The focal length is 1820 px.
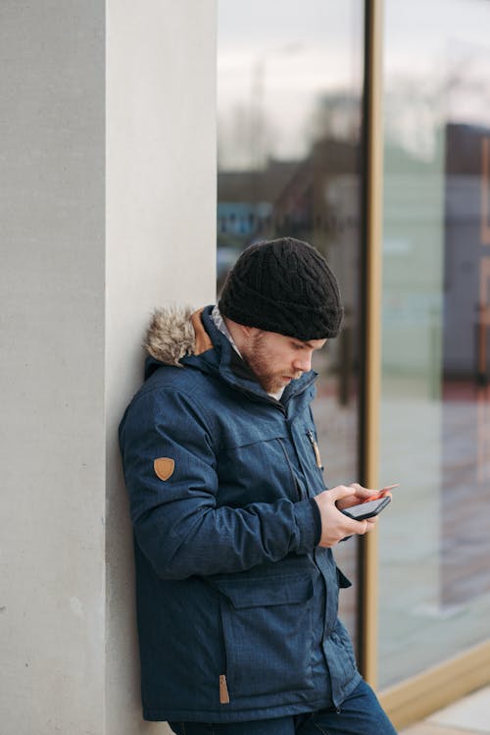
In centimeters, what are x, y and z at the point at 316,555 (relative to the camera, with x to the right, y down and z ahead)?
(15, 40, 383)

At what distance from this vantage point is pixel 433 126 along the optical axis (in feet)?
23.5

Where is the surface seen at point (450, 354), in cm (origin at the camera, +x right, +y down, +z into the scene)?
(84, -5, 741)

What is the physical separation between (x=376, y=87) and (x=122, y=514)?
9.51 ft

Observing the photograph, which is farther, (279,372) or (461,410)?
(461,410)

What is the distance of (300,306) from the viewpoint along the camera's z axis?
3.59 m

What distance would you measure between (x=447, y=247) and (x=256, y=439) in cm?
376

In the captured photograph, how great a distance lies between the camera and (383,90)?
6604 millimetres

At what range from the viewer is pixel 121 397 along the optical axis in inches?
155

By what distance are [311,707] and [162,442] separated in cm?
66

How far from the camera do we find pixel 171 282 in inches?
166

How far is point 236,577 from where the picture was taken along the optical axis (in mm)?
3654

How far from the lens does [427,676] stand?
709cm

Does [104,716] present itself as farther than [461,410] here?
No

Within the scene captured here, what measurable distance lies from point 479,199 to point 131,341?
392 centimetres

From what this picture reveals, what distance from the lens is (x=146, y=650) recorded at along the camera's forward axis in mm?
3879

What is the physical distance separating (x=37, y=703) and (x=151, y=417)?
33.0 inches

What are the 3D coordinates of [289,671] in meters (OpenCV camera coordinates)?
(0.09, 0.62, 3.69)

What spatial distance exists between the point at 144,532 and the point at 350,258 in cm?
300

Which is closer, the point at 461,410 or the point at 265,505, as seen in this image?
the point at 265,505

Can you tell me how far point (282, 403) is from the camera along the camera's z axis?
391 cm
